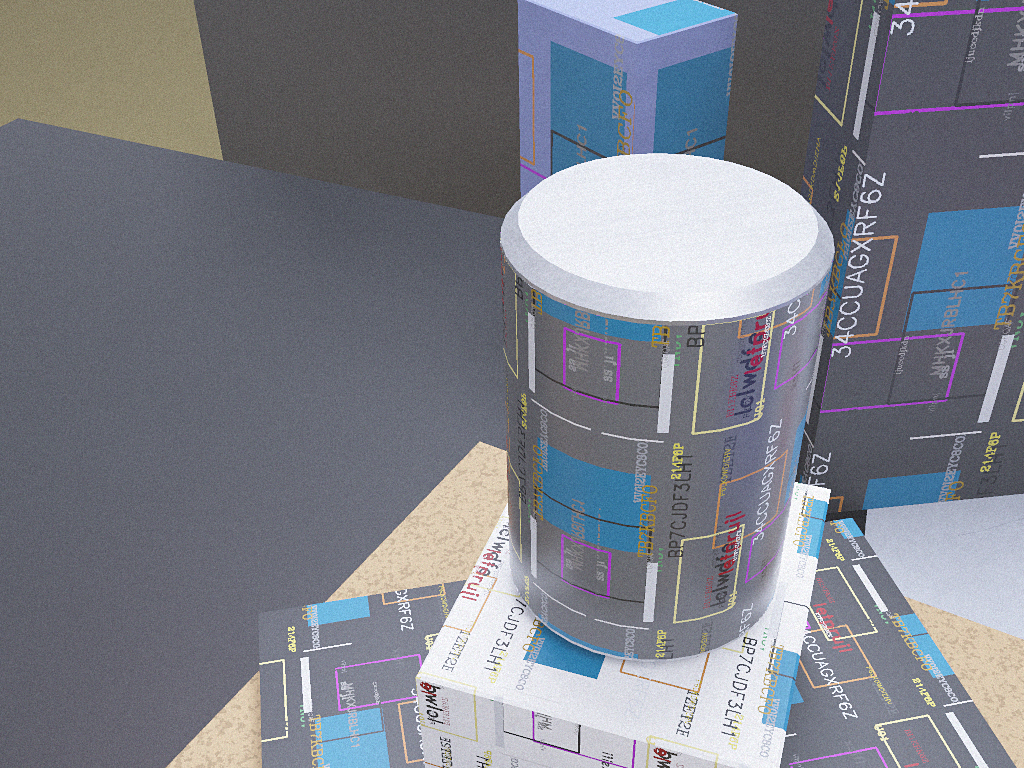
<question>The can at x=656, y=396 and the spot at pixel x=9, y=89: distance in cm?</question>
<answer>378.9 cm</answer>
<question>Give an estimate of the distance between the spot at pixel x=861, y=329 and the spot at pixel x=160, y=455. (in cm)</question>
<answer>35.8 cm</answer>
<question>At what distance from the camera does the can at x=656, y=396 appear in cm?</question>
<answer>23.1 cm</answer>
